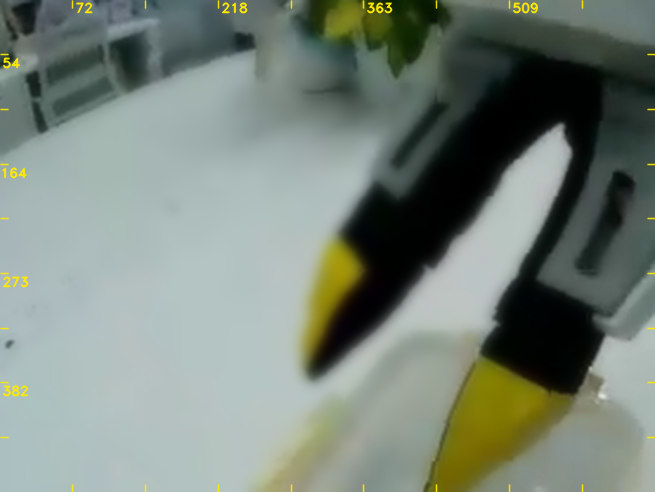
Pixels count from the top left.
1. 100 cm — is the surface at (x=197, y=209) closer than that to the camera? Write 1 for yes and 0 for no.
1
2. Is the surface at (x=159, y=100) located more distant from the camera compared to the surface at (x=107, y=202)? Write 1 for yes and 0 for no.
1
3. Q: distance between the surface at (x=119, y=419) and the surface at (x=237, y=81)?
about 77.4 cm
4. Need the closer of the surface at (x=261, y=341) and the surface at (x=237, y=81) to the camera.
the surface at (x=261, y=341)
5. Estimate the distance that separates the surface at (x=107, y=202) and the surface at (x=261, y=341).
about 31.9 cm
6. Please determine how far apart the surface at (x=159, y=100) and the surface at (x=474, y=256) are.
about 74.0 cm
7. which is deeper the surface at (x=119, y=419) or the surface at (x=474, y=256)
the surface at (x=474, y=256)
